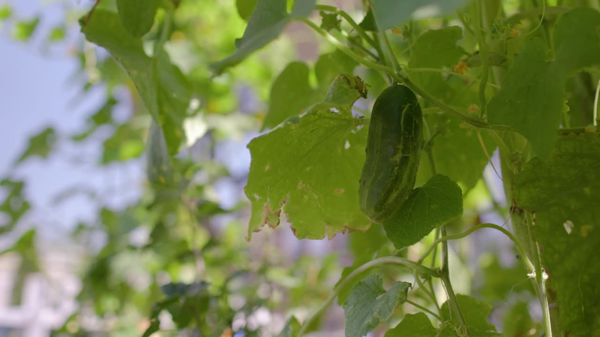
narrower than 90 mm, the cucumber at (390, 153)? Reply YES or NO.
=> YES
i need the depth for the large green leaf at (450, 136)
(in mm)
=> ~761 mm
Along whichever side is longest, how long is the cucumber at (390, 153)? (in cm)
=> ~11.5 cm
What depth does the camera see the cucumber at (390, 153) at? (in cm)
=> ~59.3 cm
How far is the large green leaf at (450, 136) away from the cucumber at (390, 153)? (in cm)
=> ~18.8 cm
